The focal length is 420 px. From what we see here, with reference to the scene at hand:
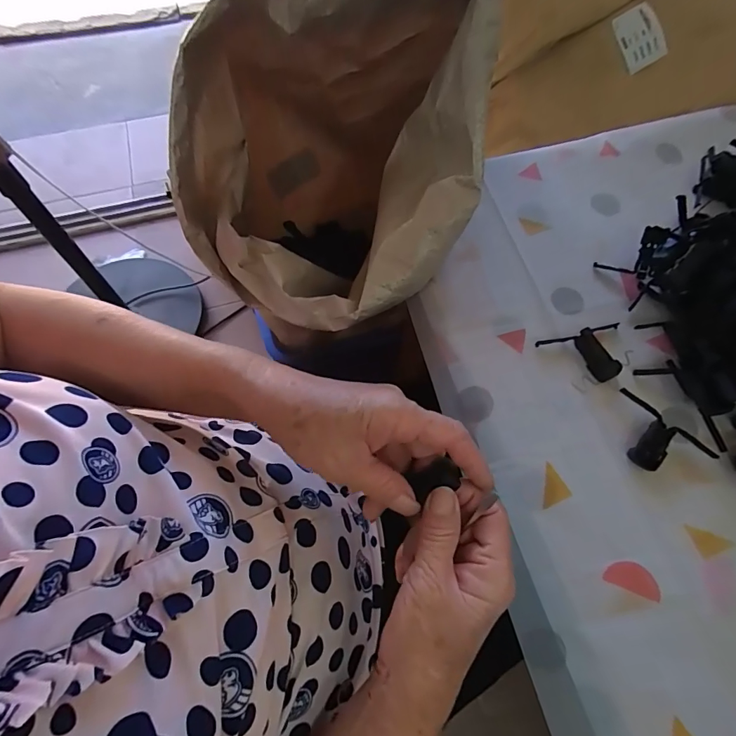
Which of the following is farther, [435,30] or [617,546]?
[435,30]

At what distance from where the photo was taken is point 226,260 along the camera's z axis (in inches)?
17.49

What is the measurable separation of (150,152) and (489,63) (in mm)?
1242

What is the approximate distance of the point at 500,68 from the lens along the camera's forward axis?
0.664 metres

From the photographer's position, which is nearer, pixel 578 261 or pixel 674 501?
pixel 674 501

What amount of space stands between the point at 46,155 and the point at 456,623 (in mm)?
1651

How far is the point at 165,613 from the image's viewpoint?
211 millimetres

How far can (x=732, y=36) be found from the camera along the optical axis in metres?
0.653

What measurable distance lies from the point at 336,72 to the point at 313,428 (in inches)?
16.56

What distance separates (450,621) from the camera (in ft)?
0.727

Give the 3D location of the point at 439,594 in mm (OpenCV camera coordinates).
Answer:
(39, 123, 227)

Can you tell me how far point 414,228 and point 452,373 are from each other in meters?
0.134

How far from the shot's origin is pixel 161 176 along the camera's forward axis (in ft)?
4.040

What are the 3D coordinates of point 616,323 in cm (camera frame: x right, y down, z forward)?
(23.3, -4.2, 39.2)

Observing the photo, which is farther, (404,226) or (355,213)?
(355,213)

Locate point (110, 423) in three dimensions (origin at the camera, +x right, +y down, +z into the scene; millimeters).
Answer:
(-148, 32, 239)

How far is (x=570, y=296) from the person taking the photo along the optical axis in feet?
1.337

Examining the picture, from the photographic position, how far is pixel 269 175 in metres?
0.695

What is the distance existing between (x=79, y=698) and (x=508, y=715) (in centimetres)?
80.7

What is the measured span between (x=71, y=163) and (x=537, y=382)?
5.003ft

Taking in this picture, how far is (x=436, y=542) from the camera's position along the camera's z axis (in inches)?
9.40

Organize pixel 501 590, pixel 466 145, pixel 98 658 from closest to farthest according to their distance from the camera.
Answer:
pixel 98 658 → pixel 501 590 → pixel 466 145

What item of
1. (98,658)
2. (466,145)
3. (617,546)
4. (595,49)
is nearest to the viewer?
(98,658)
